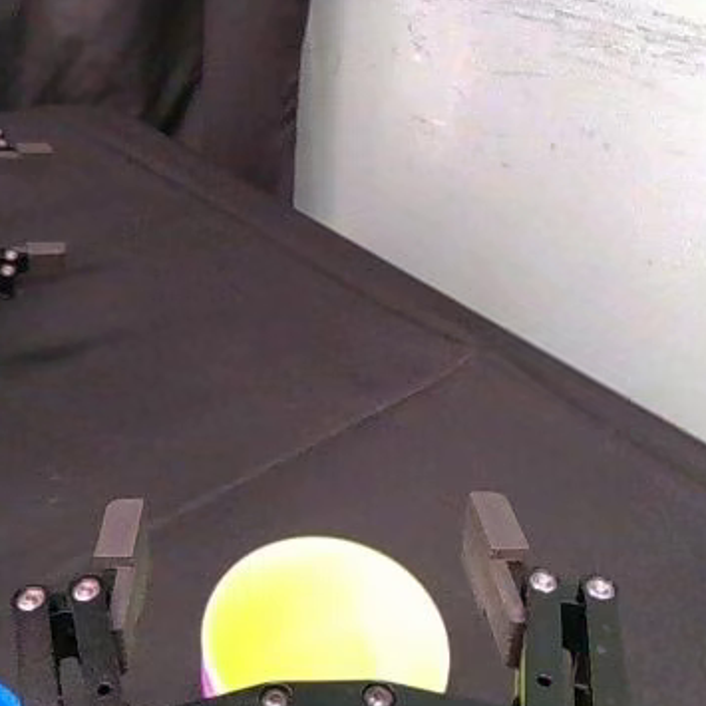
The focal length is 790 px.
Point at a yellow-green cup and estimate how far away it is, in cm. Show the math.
Pixel: (313, 607)
Edges: (204, 617), (439, 613)
Size in pixels = sqrt((439 - 204)^2 + (617 - 613)^2) = 235 px
Real size ≈ 6.3 cm
Distance from the camera = focal length * real size / size in pixels = 790 * 6.3 / 235 = 21.2 cm
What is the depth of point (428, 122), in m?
0.874
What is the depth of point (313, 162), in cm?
106.2
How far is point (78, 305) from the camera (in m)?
0.513
